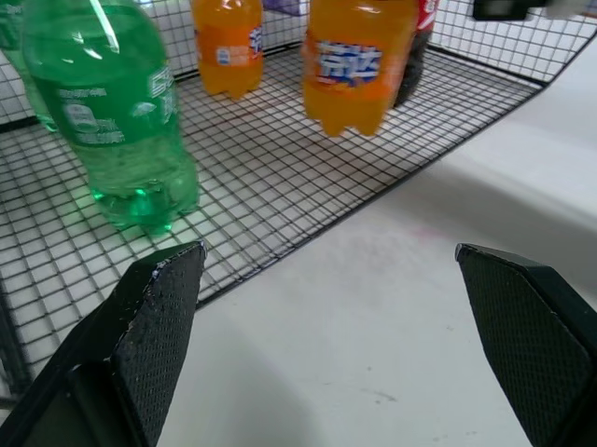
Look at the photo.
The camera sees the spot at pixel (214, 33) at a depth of 314 mm.
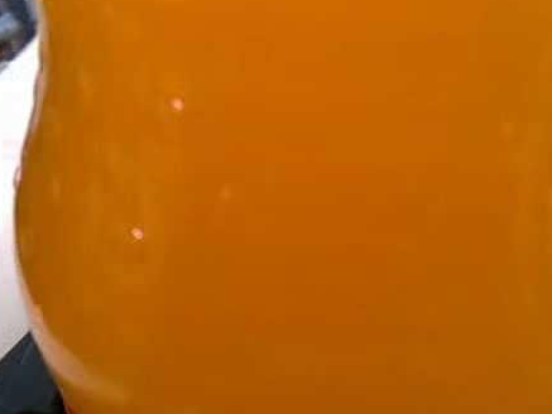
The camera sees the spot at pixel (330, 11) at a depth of 49 mm.
